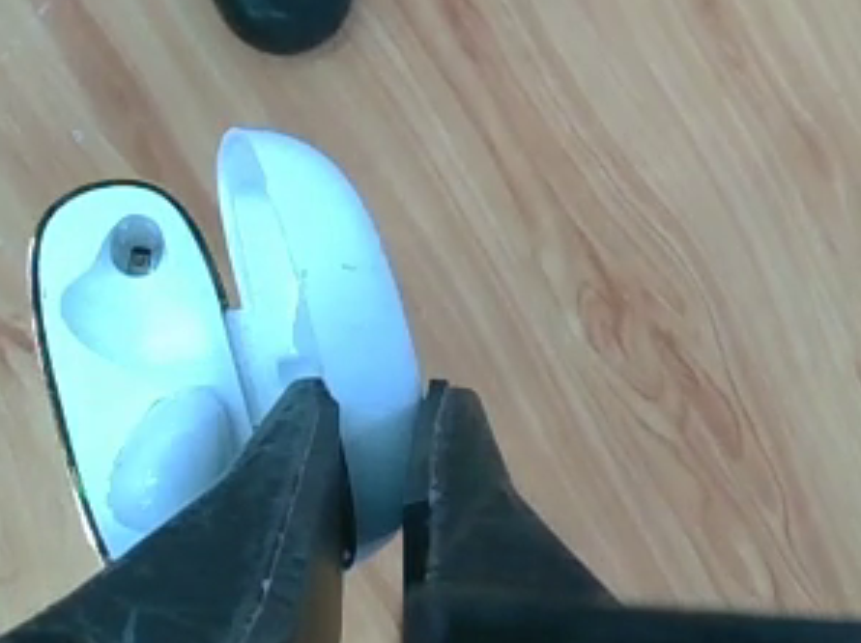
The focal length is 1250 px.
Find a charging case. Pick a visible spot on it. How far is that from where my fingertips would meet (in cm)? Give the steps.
Where the fingertips would meet: at (363, 416), depth ≈ 14.9 cm
Charging case: at (175, 366), depth ≈ 14.4 cm
Ahead = object depth - fingertip depth = 14.4 - 14.9 = -0.5 cm
Right of the fingertips ≈ -2.2 cm
Down from the fingertips ≈ -0.6 cm
Distance = √(ahead² + right² + down²) = √((-0.5)² + (-2.2)² + (-0.6)²) = 2.3 cm
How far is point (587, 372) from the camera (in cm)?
39.9
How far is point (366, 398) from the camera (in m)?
0.13
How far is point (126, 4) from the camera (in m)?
0.35
